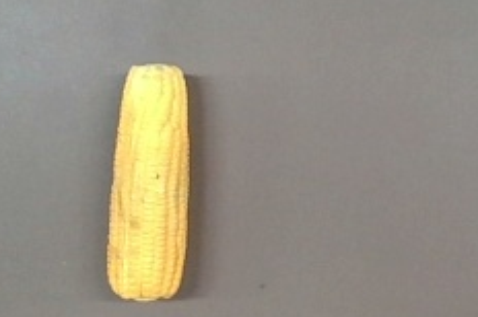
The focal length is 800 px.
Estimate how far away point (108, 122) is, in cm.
55.2
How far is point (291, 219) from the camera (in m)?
0.56
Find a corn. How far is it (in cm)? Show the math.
Position in the image: (153, 178)
Edges: (145, 300), (154, 65)
Size in the image = sqrt((154 - 145)^2 + (300 - 65)^2) = 235 px
Real size ≈ 15.2 cm
Depth = focal length * real size / size in the image = 800 * 15.2 / 235 = 51.7 cm
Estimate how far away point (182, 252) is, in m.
0.53
